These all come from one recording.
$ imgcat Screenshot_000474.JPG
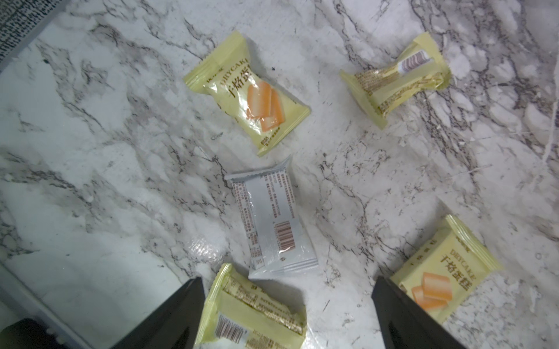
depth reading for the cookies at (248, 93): 137 mm
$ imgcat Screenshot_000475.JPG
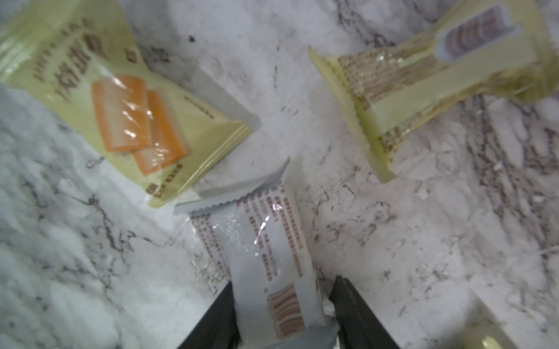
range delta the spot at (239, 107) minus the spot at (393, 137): 22 mm
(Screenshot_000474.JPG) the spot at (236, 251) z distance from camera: 157 mm
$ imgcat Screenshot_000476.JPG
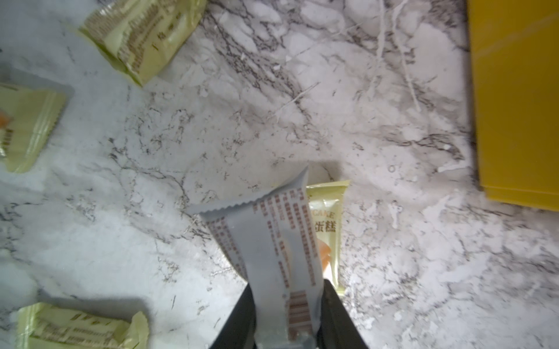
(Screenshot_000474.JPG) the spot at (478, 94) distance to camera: 174 mm
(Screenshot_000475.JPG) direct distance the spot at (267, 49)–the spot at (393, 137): 60 mm
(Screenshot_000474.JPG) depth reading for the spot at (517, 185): 170 mm
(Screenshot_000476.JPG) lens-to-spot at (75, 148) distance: 129 mm
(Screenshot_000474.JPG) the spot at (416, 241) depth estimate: 163 mm
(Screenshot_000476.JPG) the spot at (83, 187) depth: 131 mm
